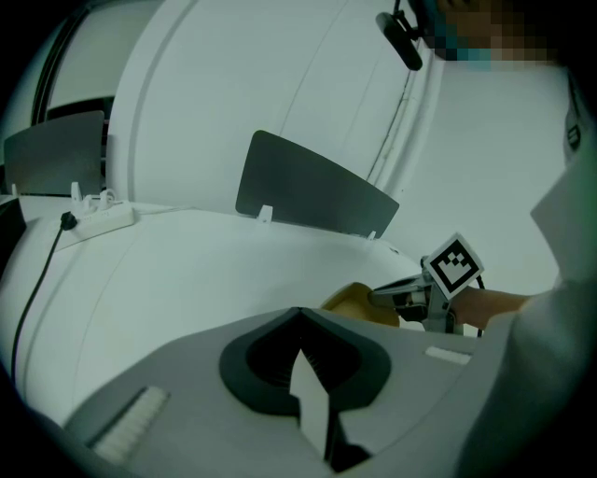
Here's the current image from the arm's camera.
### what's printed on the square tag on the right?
A black and white fiducial-style pattern

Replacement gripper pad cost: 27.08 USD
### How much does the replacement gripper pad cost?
The replacement gripper pad costs 27.08 USD.

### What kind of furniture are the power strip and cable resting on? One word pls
Table

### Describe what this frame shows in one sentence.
A fisheye wrist-style view of a white table with dark grey panels along its back edge, a power strip on the left, and another gripper with a square marker holding or touching a tan object on the right.

### I want to know how far the surface at <406, 198> is from the camera. (in cm)
75.2

### Using depth, how far is the surface at <270, 152> from the point seen at <359, 302>? (in cm)
41.4

### Along the viewing direction, how far away is the point seen at <359, 302>? (in cm)
25.7

